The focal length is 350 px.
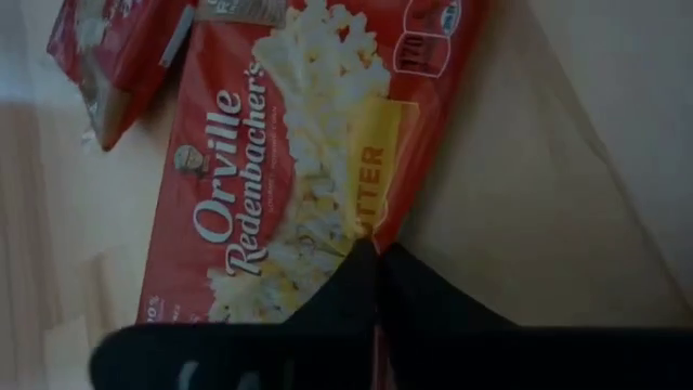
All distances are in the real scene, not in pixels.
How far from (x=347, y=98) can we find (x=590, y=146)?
64mm

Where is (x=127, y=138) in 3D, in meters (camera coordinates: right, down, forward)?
(-0.101, -0.028, 0.158)

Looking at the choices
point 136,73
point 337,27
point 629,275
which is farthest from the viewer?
point 136,73

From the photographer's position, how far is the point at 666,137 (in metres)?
0.08

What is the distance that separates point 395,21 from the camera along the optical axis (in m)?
0.10

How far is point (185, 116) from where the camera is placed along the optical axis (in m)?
0.12

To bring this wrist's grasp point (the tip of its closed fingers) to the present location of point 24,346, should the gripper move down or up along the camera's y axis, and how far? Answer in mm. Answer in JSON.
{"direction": "down", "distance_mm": 59}

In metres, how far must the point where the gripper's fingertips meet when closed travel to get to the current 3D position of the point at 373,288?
0.04

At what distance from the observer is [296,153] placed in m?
0.11

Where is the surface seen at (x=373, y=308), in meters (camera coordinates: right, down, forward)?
(0.005, 0.021, 0.067)

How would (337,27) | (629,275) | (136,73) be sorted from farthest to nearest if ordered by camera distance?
1. (136,73)
2. (337,27)
3. (629,275)

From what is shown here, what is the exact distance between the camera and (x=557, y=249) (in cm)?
8.6

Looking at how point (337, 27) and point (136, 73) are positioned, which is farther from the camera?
point (136, 73)

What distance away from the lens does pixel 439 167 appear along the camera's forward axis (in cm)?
9.9

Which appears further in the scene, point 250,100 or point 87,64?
point 87,64

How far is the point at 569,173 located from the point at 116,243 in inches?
6.94

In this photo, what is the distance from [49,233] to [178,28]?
0.13m

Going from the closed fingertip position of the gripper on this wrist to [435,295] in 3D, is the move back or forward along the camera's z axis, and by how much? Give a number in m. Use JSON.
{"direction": "back", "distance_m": 0.040}

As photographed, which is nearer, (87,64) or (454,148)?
(454,148)

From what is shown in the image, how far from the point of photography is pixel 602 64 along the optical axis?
84 millimetres

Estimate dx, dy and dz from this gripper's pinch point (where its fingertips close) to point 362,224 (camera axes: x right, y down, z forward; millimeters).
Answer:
(-6, -12, -7)

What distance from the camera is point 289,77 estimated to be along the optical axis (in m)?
0.11

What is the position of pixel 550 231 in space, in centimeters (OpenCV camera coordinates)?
(5.0, 0.8, 8.6)

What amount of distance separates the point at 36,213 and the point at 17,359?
77 mm

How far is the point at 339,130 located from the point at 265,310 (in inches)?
2.42

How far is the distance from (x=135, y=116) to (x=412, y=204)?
128mm

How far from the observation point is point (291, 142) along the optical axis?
109mm
